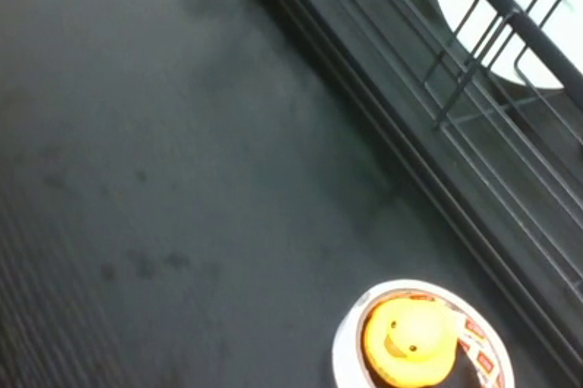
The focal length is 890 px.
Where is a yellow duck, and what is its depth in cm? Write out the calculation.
Pixel: (409, 336)
Endpoints: (363, 334), (455, 351)
Size in pixels = √((455 − 363)² + (351 − 334)²) = 94 px
True size ≈ 4.8 cm
Distance from the camera = focal length × true size ÷ size in pixels = 890 × 4.8 ÷ 94 = 45.4 cm
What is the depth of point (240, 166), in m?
0.51
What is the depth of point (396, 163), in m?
0.56
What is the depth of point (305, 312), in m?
0.47
